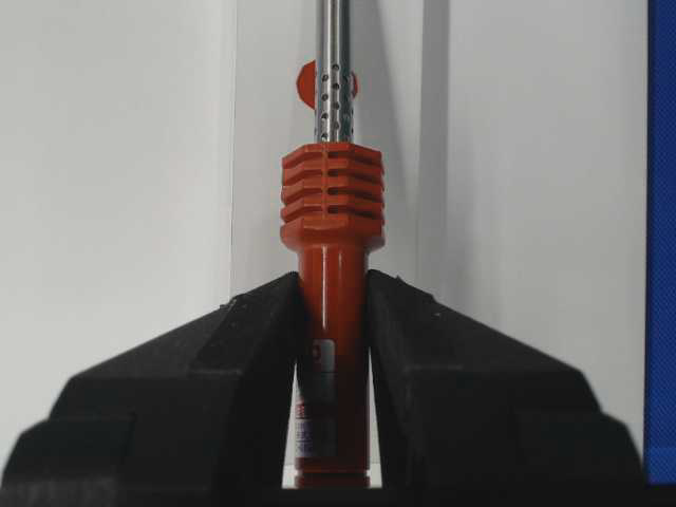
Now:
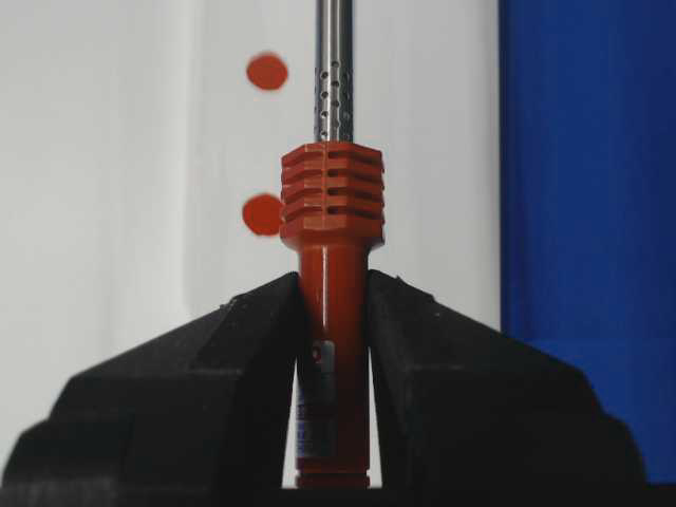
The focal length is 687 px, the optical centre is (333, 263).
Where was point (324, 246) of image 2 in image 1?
moved
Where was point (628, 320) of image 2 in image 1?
out of view
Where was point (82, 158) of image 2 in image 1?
[58, 195]
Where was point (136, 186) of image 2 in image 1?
[131, 232]
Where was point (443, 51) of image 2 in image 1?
[555, 37]
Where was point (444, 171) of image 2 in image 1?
[555, 207]
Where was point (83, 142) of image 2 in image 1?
[59, 171]
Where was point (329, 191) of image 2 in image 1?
moved
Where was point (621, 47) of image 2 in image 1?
out of view
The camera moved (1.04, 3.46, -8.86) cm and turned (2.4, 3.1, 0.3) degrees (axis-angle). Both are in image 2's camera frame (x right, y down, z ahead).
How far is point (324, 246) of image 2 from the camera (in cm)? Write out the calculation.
In image 1: it moved, so can't triangulate
Depth: about 15.1 cm
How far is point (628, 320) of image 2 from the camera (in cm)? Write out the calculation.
In image 1: out of view, so can't triangulate
Depth: about 33.7 cm
